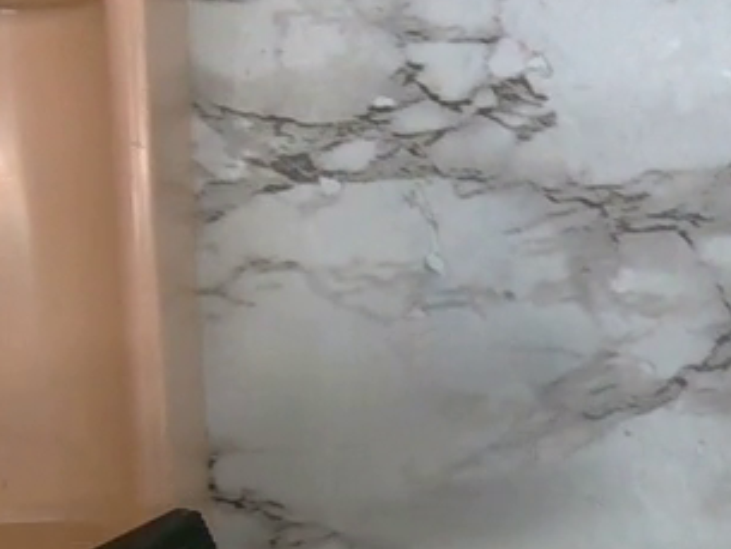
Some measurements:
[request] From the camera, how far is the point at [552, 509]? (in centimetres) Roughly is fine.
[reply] 20cm.
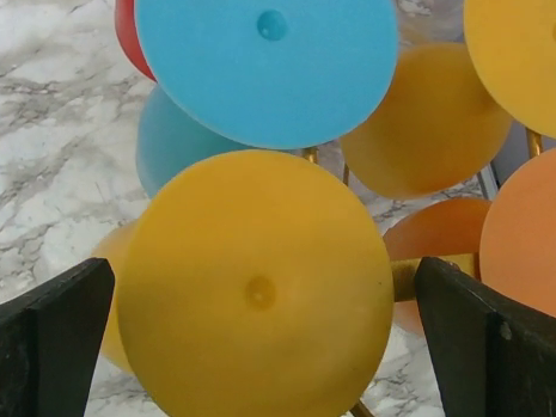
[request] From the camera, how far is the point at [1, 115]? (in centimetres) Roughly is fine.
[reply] 47cm.
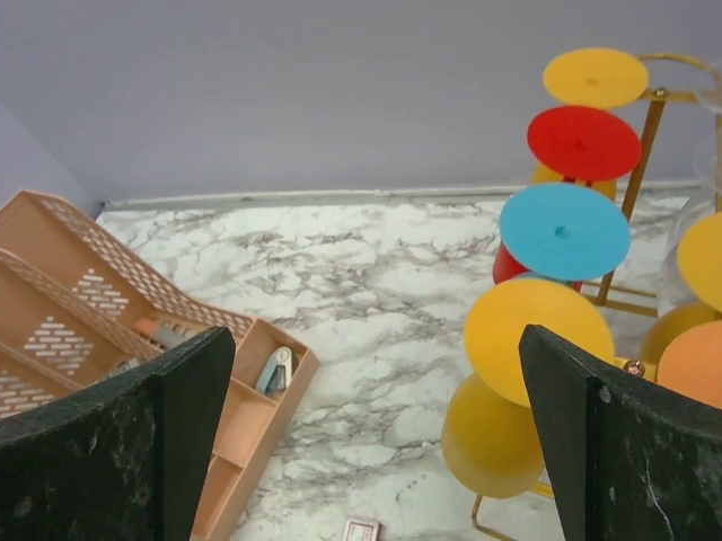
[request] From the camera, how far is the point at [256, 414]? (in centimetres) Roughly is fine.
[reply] 62cm.
